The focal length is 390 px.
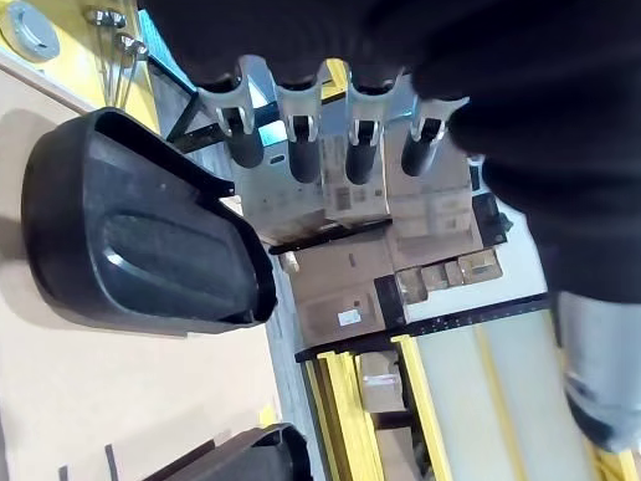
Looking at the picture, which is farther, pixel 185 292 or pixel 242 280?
pixel 242 280

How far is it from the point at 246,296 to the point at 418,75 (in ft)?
1.303

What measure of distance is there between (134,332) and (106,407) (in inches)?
2.18

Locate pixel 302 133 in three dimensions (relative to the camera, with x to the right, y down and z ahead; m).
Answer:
(-0.007, -0.042, 0.159)

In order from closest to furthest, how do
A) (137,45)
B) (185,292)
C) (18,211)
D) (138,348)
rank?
(18,211) → (138,348) → (185,292) → (137,45)

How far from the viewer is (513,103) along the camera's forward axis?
0.067 meters

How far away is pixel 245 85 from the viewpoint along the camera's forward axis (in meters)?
0.122

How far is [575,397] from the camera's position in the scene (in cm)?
10.1

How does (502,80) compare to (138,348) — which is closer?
(502,80)

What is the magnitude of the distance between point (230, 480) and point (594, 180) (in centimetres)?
37.3

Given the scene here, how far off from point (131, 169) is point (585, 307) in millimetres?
308

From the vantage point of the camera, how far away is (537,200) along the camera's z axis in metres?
0.073

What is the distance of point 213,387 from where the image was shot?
0.371 meters

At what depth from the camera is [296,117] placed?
0.147 meters

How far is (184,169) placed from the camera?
0.354 m

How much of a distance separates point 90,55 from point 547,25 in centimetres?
84.9

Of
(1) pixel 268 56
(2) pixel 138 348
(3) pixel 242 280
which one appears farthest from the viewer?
(3) pixel 242 280

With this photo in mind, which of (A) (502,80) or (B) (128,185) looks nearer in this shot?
(A) (502,80)

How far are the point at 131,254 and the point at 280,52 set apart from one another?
0.246m

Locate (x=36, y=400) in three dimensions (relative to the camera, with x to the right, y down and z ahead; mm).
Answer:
(-148, 84, 199)

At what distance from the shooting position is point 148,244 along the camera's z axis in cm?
30.7

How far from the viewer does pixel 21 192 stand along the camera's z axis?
226 millimetres

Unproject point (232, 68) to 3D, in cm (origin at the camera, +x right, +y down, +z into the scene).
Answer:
(-2.0, -3.9, 9.4)
